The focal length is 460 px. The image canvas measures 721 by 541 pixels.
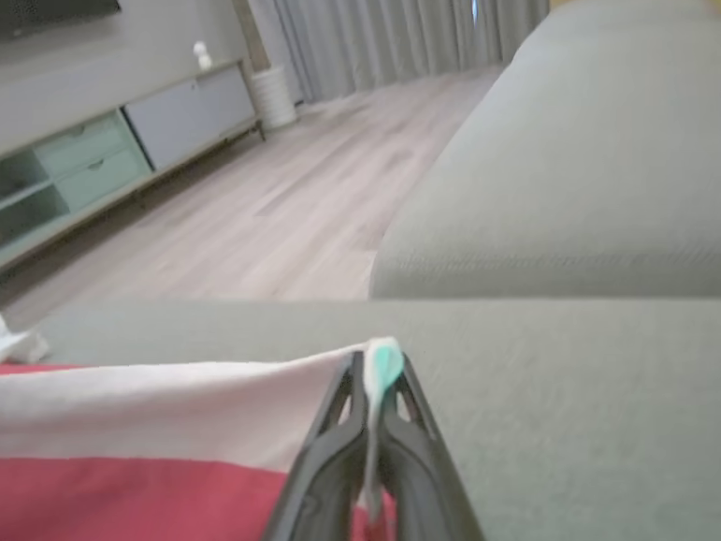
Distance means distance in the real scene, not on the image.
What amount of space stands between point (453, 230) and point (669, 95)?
40.7 centimetres

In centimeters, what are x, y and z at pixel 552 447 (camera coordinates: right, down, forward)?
(9.1, 8.3, 20.7)

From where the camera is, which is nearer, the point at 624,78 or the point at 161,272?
the point at 624,78

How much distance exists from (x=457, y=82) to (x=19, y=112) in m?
2.36

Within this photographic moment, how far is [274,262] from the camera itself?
1.45m

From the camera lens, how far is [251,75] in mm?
3143

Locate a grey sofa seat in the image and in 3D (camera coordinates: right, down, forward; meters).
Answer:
[659,170], at (0.306, -0.102, 0.476)

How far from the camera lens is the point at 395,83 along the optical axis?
141.52 inches

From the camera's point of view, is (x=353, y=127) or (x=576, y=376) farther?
(x=353, y=127)

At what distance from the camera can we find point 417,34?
3.40 meters

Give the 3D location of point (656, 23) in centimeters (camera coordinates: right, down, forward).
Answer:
(69.4, -57.8, 112.2)

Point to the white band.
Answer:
(145, 413)

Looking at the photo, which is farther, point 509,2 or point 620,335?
point 509,2

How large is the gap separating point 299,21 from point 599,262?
3.78 metres

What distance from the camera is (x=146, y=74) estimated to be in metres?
2.72

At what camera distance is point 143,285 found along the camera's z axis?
1577mm

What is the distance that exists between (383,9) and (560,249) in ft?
11.32

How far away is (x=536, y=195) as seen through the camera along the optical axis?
51.2cm

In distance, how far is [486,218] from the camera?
0.51m
